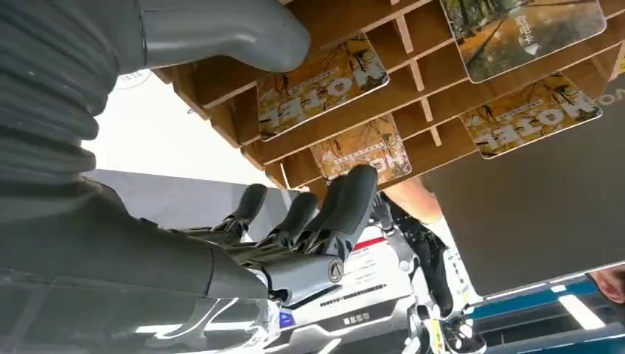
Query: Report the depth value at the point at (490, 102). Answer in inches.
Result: Estimated at 7.1 inches.
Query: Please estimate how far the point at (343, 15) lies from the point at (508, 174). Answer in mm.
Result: Around 221 millimetres.
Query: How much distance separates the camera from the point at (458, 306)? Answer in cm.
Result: About 180.2 centimetres.
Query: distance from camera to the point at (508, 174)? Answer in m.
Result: Roughly 0.277 metres.
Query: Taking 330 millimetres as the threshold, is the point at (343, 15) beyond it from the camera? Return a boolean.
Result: false
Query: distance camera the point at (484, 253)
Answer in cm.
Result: About 26.4 centimetres.
